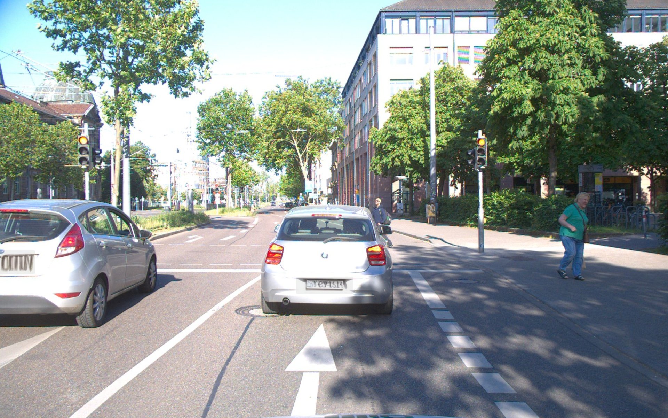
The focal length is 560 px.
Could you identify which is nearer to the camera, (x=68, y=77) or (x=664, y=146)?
(x=68, y=77)

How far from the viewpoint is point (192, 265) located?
13.1 m

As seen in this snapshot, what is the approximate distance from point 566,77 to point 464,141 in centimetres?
786

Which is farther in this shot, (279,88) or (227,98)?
(279,88)

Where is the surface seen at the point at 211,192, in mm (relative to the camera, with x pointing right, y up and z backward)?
(-13186, 1278, -57855)

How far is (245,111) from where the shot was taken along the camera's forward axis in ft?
199

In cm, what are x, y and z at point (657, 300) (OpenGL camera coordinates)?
(471, -133, -831)

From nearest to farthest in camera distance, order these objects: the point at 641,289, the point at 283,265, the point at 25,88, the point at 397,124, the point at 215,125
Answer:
the point at 283,265 < the point at 641,289 < the point at 25,88 < the point at 397,124 < the point at 215,125

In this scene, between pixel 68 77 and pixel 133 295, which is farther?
pixel 68 77

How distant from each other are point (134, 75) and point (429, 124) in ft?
73.9

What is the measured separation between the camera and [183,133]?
1531 inches

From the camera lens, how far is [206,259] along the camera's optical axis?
1450 centimetres

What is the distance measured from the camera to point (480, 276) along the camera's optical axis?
11.5 meters

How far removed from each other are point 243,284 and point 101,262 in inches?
142

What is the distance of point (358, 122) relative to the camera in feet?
260

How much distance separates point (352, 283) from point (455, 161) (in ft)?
103

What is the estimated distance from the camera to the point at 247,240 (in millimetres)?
21651

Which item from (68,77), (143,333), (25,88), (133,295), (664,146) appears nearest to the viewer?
(143,333)

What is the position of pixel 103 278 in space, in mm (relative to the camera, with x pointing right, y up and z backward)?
(-2902, -855, -6923)

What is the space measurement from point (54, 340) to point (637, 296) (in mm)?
8020

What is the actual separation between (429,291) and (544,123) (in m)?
15.0

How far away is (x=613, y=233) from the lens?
20059 mm

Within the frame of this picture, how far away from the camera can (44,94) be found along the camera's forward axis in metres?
23.8
